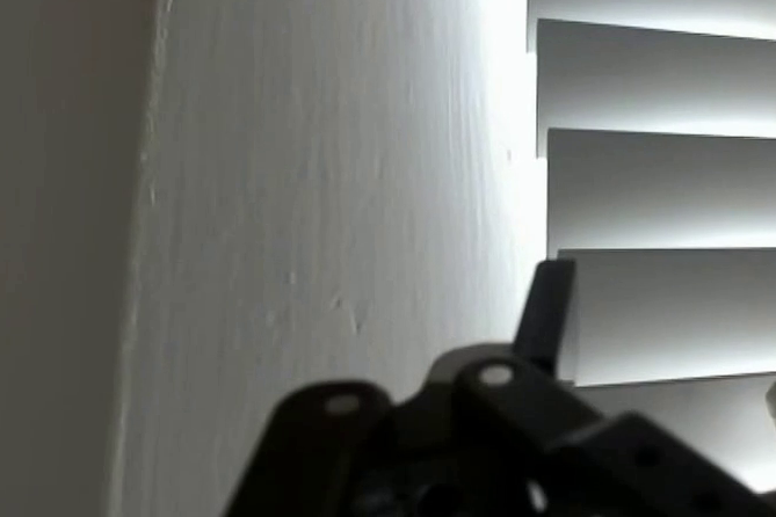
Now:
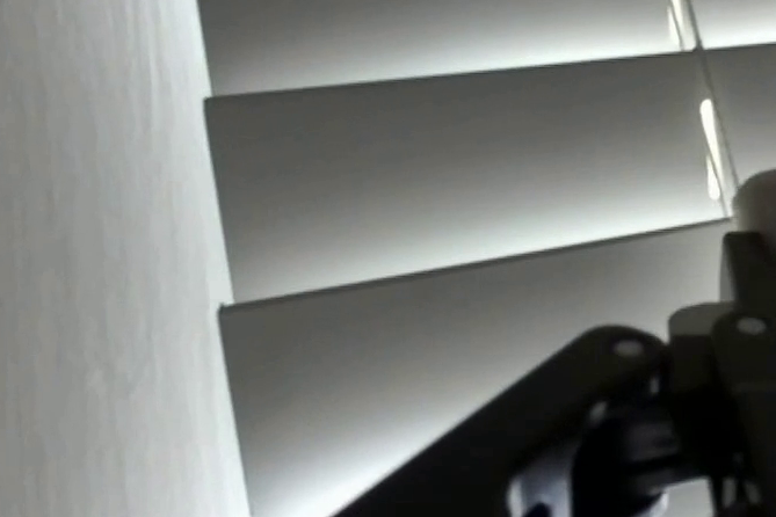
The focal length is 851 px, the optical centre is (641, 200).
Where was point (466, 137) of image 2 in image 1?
[707, 290]
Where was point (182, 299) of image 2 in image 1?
hidden
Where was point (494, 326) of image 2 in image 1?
[720, 419]
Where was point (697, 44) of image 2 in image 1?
out of view
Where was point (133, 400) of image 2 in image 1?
hidden
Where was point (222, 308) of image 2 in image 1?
hidden
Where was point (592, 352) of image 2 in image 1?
on the gripper
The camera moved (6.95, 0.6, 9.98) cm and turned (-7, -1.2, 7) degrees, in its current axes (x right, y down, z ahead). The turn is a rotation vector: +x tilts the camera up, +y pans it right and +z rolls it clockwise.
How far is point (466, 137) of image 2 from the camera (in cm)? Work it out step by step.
Same point in image 1: (707, 290)
Lens distortion: small
Without the rotation = (707, 290) rotated by (7, 1.2, -7) degrees = (729, 176)
Disparity in x = 729 − 466 = 263 px
Pixels from centre = 729 − 641 = 88 px
Depth = (focal length × move right − pixels from centre × move ahead) ÷ disparity = (851 × 6.95 − 88 × 9.98) ÷ 263 = (5914.45 − 878.24) ÷ 263 = 5036.21 ÷ 263 = 19.1 cm
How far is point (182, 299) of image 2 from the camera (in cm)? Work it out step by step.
Same point in image 1: hidden, so can't triangulate
Estimated depth ≈ 20.3 cm
